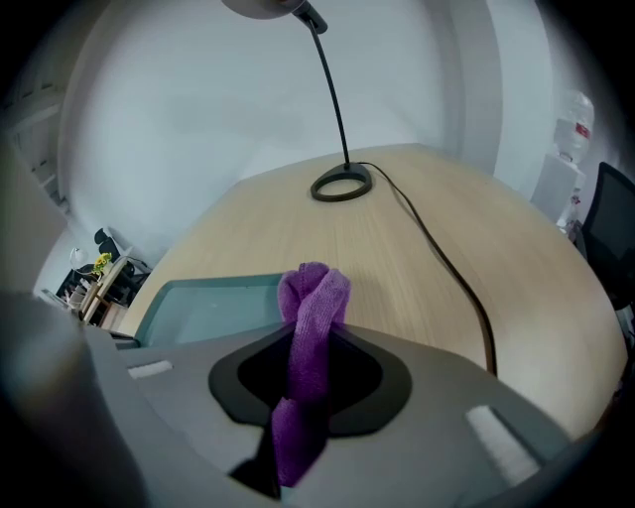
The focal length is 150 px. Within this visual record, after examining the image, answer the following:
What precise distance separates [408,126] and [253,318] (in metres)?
0.82

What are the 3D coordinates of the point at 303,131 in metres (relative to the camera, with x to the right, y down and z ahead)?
(-0.060, -0.513, 0.547)

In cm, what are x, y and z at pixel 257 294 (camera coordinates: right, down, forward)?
(-7.2, 5.3, 17.0)

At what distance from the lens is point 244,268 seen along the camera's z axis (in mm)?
209

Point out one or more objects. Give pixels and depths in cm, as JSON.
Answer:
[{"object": "tray", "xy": [214, 308], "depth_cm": 16.6}, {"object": "cloth", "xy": [312, 318], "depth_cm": 9.3}]

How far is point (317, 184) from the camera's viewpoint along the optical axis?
1.123ft

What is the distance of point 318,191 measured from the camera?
1.073 feet

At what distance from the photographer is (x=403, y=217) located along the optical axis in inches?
7.86

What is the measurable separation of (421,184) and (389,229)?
173mm

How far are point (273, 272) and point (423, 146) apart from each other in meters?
0.73

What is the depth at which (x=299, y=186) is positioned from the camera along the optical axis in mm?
394

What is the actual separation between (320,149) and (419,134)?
44.9 centimetres

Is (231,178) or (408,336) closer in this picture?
(408,336)

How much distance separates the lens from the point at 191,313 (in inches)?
6.56

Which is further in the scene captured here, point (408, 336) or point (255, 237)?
point (255, 237)

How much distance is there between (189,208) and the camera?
825mm

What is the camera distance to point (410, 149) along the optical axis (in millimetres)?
452

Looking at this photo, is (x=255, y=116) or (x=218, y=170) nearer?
(x=255, y=116)
